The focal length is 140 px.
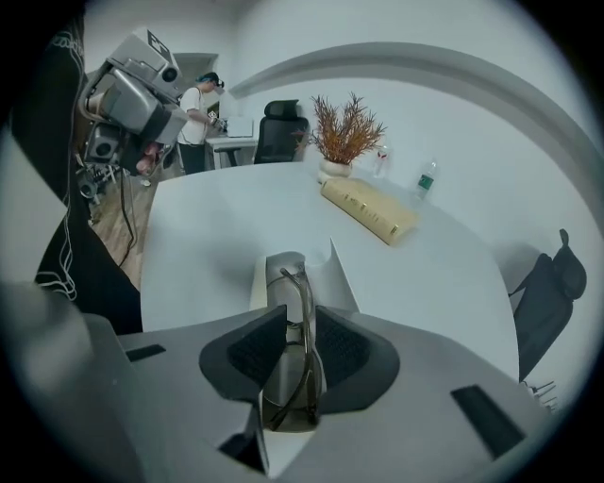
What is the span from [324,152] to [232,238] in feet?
1.190

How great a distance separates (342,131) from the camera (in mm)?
305

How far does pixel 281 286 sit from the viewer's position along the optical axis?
159 mm

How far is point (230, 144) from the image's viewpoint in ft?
4.132

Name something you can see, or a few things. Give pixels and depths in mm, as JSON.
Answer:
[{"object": "case", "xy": [282, 276], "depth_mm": 168}]

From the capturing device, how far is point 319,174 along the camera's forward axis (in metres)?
0.437

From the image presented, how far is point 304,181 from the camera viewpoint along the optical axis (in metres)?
0.448

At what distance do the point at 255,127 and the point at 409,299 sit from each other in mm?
2130

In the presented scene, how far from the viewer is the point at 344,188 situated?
327 millimetres

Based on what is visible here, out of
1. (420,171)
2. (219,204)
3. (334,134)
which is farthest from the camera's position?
(420,171)

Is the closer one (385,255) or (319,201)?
(385,255)

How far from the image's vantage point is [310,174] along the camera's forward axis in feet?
1.684

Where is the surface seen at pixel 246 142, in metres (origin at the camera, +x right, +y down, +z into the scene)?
(-0.600, -1.065, 1.344)

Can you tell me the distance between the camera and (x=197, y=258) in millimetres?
169

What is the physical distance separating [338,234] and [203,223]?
9.71 inches

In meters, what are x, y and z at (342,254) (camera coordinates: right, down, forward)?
(0.064, 0.023, 0.218)

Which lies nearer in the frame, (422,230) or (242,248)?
(242,248)

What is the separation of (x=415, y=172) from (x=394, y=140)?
21.0cm
